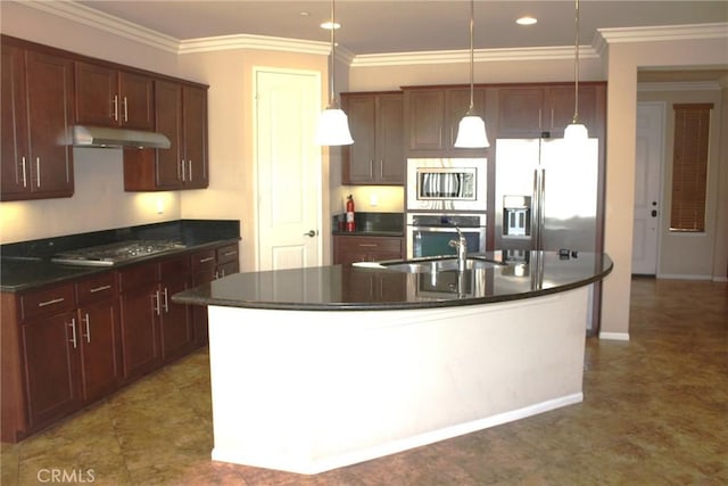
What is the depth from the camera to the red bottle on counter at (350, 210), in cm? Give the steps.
Edge pixels: (350, 194), (350, 231)
Physical span across the view ≈ 38.1 cm
Apparent span = 231 - 194 = 37 px
Focal length ≈ 660 px
Depth = focal length · physical span / apparent span = 660 · 38.1 / 37 = 679.6 cm
